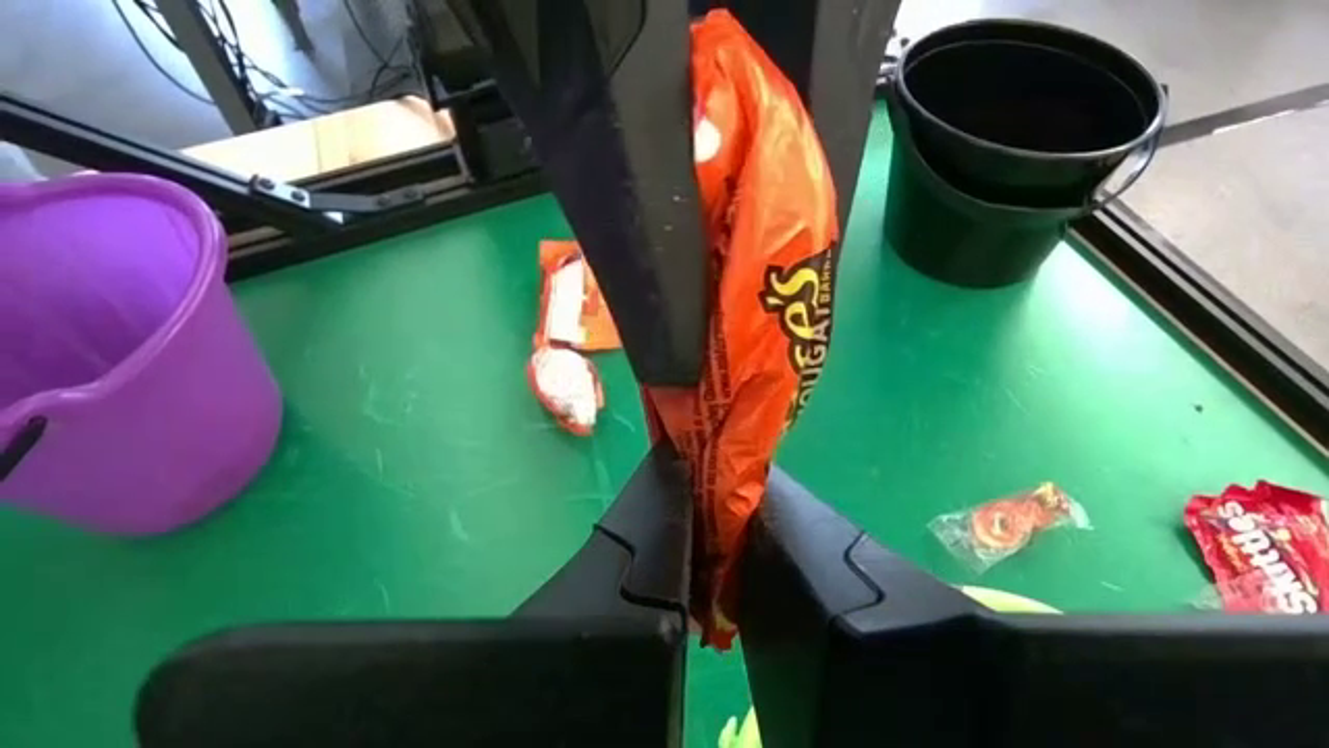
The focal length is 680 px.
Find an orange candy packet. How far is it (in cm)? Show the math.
Location: (727, 416)
Edges: (702, 627), (776, 65)
Apparent size = √((776 - 702)² + (627 - 65)²) = 567 px
Actual size ≈ 7.4 cm
Distance = focal length × actual size / apparent size = 680 × 7.4 / 567 = 8.9 cm
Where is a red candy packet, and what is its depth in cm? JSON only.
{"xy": [1257, 526], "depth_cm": 33.0}
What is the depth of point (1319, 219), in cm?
165.3
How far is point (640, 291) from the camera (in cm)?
8.2
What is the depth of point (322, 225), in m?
0.468
